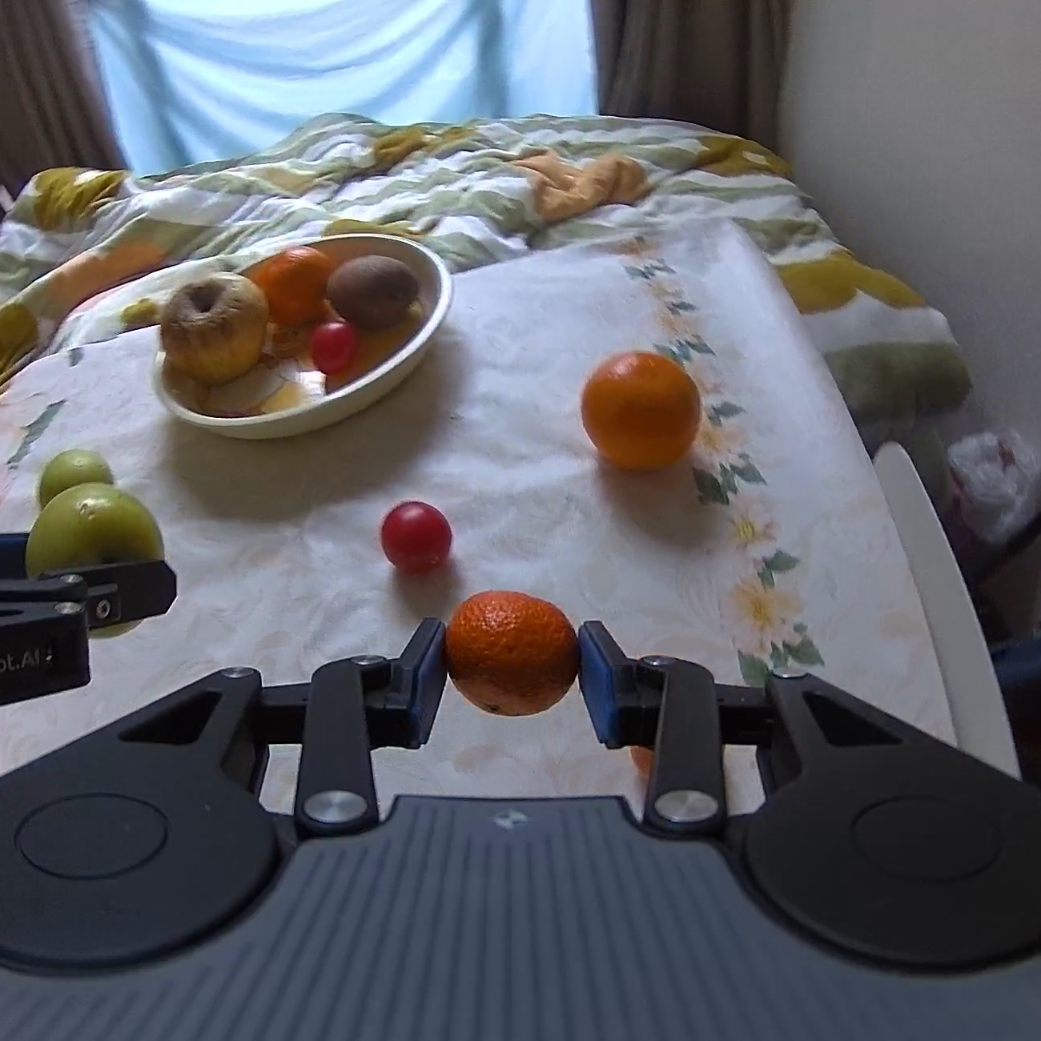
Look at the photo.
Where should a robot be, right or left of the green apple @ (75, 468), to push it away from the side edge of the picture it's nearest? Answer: Left.
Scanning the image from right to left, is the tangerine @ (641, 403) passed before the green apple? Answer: Yes.
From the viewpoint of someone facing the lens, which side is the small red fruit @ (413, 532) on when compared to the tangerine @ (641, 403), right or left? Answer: Right.
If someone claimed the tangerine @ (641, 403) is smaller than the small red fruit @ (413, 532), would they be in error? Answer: Yes.
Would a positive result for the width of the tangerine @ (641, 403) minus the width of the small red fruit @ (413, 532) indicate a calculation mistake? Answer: No.
